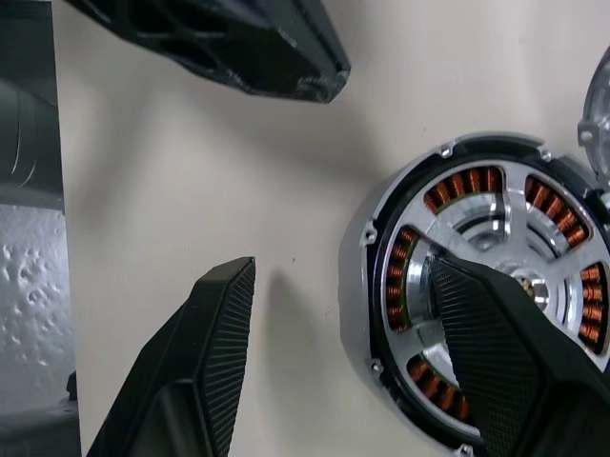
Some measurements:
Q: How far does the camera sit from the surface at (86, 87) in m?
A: Relative to the camera, the surface at (86, 87) sits at a depth of 0.122 m.
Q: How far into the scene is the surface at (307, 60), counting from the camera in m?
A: The photo places the surface at (307, 60) at a depth of 0.069 m.
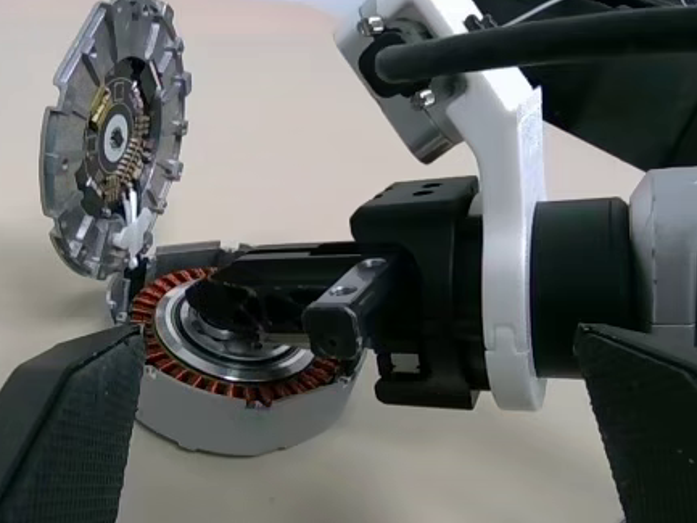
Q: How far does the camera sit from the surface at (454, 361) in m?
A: Relative to the camera, the surface at (454, 361) sits at a depth of 0.156 m.
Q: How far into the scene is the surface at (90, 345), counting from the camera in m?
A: The photo places the surface at (90, 345) at a depth of 0.084 m.
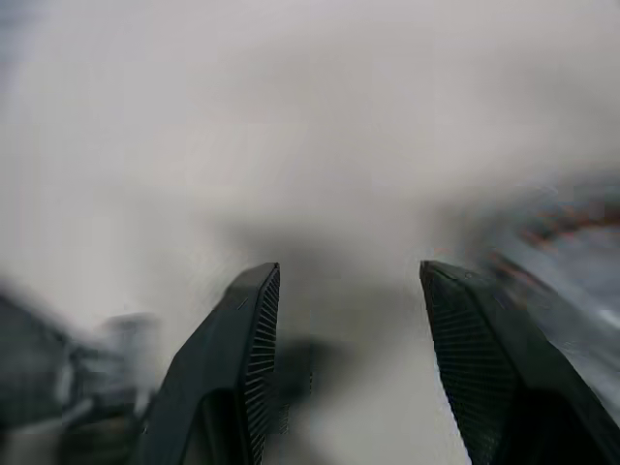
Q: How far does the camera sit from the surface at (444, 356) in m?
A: Relative to the camera, the surface at (444, 356) sits at a depth of 0.087 m.
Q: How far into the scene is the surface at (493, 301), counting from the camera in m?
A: The photo places the surface at (493, 301) at a depth of 0.071 m.
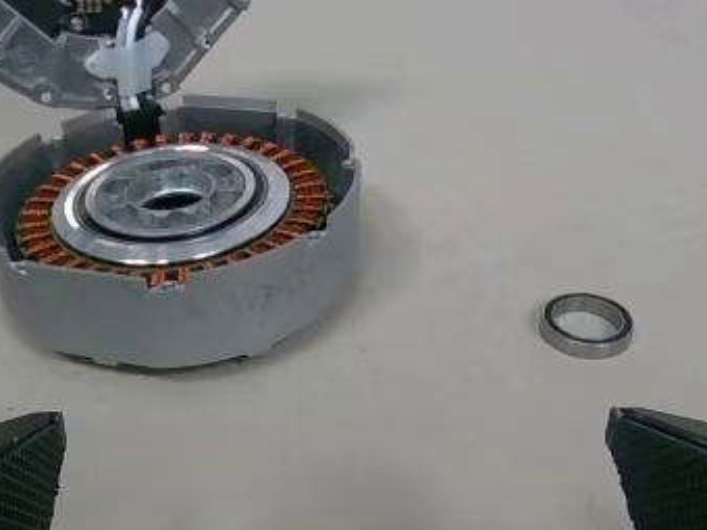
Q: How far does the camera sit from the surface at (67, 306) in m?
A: Relative to the camera, the surface at (67, 306) sits at a depth of 0.174 m.
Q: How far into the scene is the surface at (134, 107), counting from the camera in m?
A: The photo places the surface at (134, 107) at a depth of 0.231 m.
